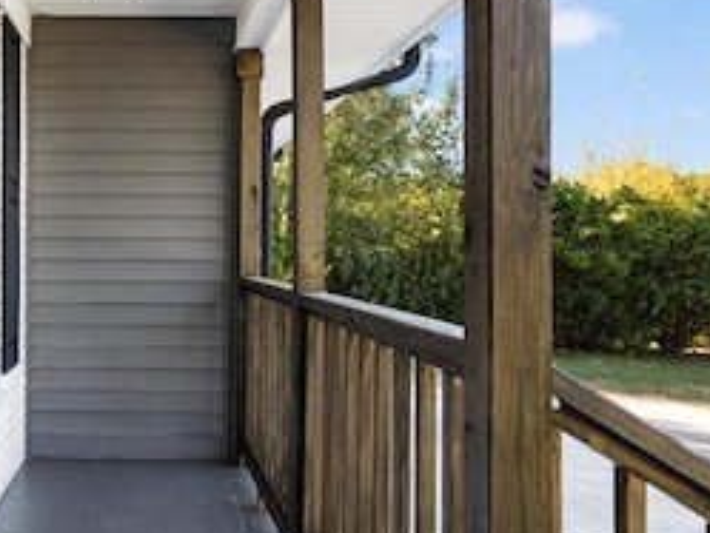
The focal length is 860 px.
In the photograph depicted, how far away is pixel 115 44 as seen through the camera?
190 inches

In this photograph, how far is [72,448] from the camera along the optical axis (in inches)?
189

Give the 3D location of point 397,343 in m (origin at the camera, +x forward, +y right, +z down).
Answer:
(2.11, 0.08, 0.18)

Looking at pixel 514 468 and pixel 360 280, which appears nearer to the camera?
pixel 514 468

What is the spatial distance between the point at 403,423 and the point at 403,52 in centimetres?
436

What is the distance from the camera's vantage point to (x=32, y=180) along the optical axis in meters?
4.74

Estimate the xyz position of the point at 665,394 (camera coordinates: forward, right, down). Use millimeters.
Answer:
(2283, 698, 300)

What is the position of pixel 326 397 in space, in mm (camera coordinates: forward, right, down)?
(2912, -111, 431)

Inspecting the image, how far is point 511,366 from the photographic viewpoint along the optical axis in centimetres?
149

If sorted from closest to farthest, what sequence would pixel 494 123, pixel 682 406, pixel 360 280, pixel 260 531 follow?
pixel 494 123 → pixel 682 406 → pixel 260 531 → pixel 360 280

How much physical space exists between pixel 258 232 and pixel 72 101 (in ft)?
4.35

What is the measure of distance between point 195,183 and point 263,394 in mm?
1433

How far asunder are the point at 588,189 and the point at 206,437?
98.1 inches

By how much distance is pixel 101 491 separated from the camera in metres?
4.21

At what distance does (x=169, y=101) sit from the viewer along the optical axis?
194 inches

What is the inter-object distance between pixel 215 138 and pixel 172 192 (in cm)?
40

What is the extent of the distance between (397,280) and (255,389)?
703 centimetres

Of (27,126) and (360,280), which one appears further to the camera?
(360,280)

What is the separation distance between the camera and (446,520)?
5.85 ft

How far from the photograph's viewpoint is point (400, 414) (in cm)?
214

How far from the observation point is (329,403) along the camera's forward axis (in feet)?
9.42

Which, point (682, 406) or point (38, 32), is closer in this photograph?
point (682, 406)

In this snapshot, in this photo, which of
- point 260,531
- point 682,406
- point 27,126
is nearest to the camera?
point 682,406
